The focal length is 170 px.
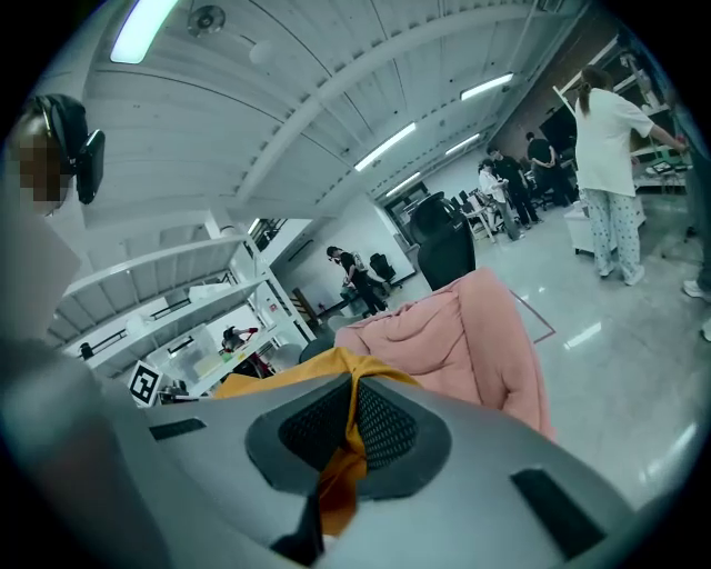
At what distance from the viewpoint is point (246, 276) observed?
1623 mm

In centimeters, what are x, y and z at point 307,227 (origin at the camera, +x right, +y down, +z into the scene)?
(-125.7, -158.7, 403.8)

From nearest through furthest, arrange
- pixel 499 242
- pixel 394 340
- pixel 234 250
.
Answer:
pixel 394 340
pixel 234 250
pixel 499 242

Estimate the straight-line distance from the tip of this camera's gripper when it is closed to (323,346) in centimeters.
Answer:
124.1

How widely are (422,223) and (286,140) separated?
191.7 cm

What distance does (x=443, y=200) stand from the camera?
25.35 inches

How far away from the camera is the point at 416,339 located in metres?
0.508

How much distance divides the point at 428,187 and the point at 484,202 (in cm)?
249.7

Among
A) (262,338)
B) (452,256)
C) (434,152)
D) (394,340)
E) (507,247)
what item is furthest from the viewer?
(434,152)

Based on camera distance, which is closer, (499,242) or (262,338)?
(262,338)

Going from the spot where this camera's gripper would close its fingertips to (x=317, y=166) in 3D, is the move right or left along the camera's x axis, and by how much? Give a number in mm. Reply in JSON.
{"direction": "left", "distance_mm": 663}

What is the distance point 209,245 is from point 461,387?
1.681 meters

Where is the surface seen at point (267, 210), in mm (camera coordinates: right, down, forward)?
(-1513, -1338, 2495)

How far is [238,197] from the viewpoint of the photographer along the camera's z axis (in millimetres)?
1895

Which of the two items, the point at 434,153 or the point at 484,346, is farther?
the point at 434,153

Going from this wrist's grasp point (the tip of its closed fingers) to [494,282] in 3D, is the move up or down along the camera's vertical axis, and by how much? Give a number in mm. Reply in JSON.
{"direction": "up", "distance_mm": 70}

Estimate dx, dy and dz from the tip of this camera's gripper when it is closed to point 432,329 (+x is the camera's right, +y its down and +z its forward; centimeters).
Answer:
(24.0, 6.9, 37.3)

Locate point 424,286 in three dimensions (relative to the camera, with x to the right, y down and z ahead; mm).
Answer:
(1462, -71, 3438)

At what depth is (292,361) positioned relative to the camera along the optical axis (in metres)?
1.369

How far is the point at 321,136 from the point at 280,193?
1.222 m

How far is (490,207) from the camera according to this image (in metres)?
2.443

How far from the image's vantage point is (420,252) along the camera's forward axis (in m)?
0.599

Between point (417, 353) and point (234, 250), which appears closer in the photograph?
point (417, 353)

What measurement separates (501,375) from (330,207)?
4695mm

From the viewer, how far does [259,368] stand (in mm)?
1773

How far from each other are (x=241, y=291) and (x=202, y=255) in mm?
455

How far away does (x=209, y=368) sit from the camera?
30.88 inches
